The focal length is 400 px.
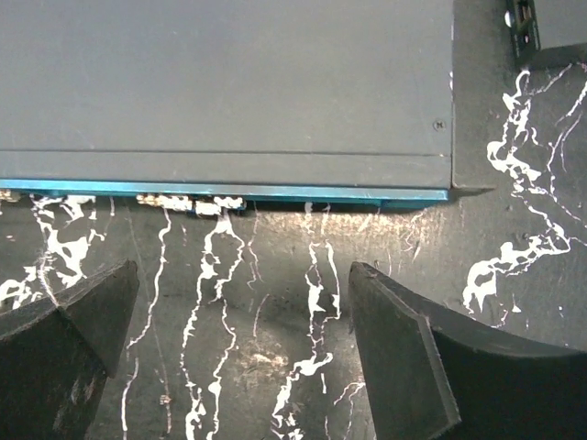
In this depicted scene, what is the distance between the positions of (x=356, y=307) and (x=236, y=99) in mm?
120

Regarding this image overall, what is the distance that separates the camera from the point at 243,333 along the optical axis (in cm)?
23.3

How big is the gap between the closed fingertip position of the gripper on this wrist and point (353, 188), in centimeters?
7.5

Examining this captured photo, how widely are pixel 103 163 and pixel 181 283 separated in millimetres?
84

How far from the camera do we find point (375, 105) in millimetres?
195

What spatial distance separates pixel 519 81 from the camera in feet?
0.774

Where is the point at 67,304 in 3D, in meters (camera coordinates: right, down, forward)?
(-0.056, 0.021, 0.093)

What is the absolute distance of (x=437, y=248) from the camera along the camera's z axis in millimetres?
231

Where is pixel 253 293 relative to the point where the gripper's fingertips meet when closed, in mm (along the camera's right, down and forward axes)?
(-4, 25, 87)

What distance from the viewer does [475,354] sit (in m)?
0.067

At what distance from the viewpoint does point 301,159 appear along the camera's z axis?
0.639ft

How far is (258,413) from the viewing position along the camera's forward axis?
0.229m

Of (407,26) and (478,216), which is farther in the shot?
(478,216)

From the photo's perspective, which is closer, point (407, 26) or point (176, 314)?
point (407, 26)

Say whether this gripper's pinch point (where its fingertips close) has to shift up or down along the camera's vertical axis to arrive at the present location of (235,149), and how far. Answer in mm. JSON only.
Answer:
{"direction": "up", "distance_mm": 54}

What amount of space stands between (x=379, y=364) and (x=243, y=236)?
13.9cm

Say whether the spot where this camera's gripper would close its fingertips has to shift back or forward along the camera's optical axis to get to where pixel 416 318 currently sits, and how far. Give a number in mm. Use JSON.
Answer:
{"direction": "back", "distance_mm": 56}

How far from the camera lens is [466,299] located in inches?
8.97

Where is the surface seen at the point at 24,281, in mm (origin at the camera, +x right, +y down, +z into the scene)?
(-175, 40, 243)

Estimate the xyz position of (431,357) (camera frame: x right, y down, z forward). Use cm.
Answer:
(2.7, 2.8, 8.2)

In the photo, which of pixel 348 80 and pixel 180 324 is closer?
pixel 348 80

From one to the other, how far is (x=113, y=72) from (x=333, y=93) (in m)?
0.117

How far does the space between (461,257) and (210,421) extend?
17.3 centimetres

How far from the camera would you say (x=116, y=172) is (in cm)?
20.0

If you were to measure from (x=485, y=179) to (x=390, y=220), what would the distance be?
5.7cm
